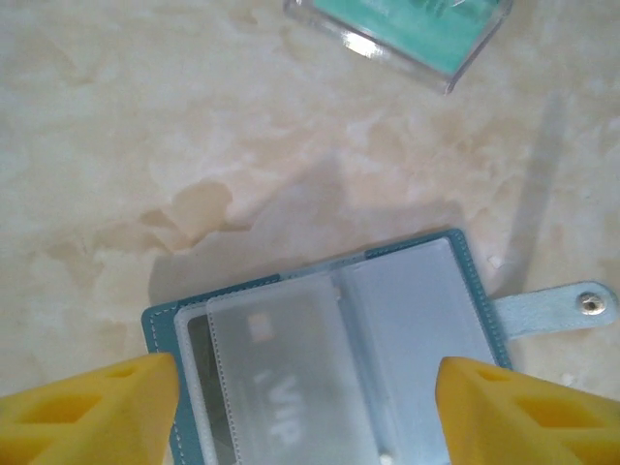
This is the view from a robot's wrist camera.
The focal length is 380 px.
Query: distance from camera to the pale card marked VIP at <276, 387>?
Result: 0.152 metres
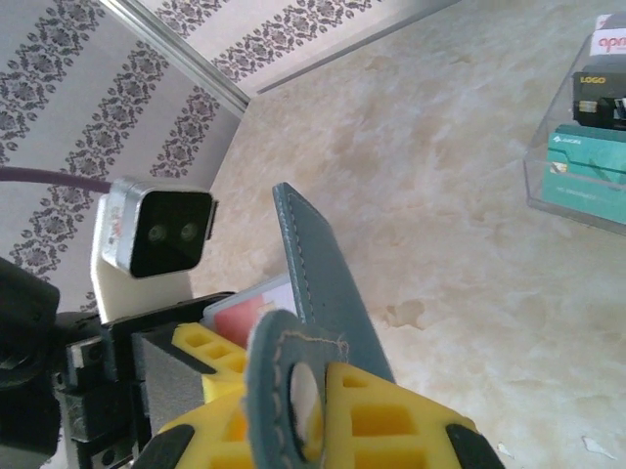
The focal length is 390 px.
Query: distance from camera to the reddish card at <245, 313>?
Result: 0.169 metres
